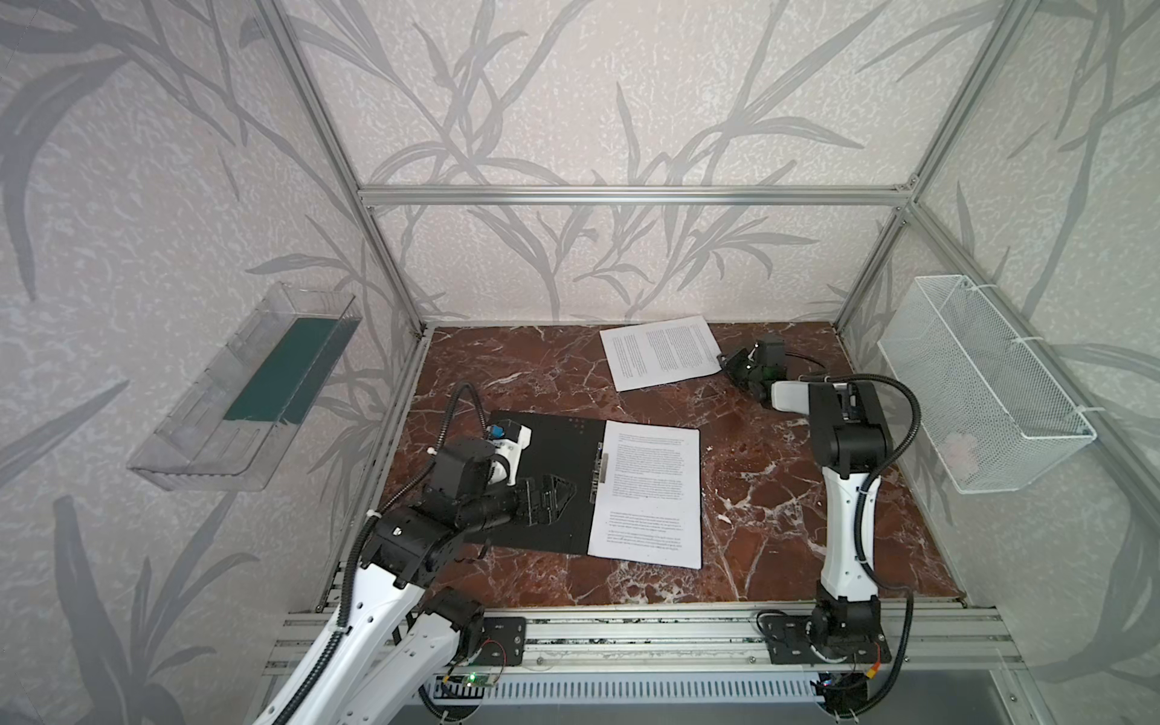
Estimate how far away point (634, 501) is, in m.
0.910
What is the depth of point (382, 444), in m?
1.058
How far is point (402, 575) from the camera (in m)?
0.462
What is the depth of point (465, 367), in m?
1.146
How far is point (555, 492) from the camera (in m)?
0.632
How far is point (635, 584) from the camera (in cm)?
81.7
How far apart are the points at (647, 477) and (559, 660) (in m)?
0.364
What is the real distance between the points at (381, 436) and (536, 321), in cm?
49.4
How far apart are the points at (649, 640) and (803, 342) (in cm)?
82.7
